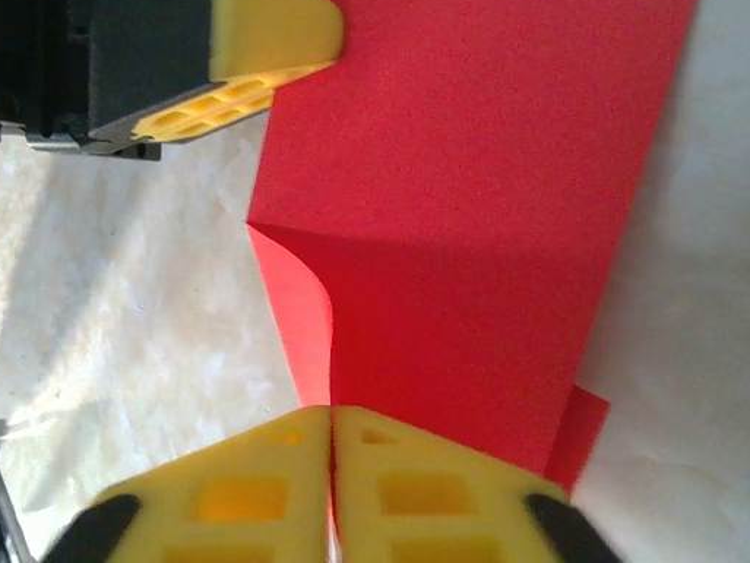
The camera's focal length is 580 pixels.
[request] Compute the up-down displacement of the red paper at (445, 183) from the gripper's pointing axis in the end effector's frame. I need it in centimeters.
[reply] Jog 1.6 cm up.
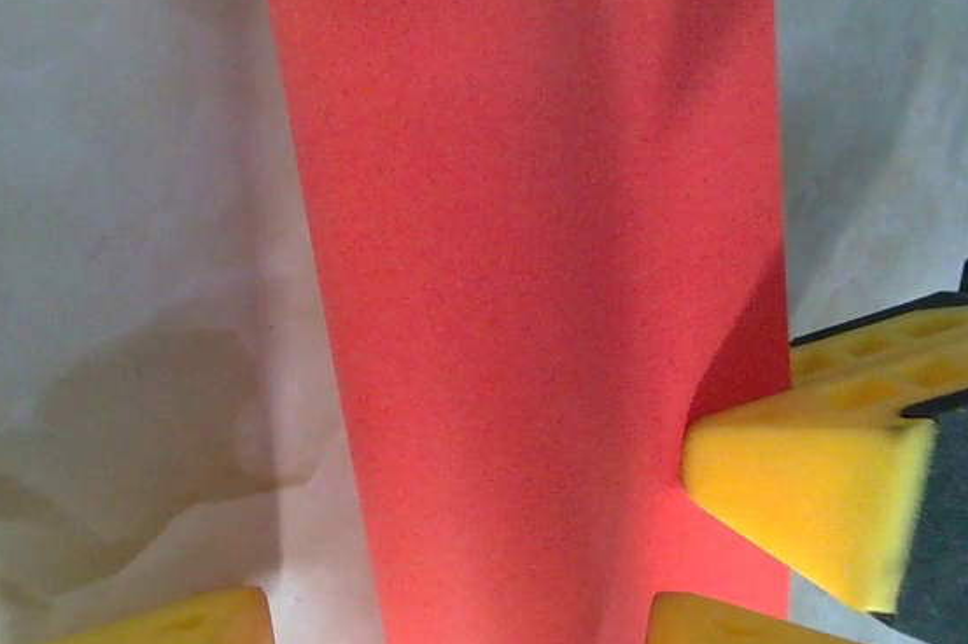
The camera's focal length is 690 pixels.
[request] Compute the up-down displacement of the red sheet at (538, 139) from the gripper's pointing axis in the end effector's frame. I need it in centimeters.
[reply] Jog 5.9 cm up.
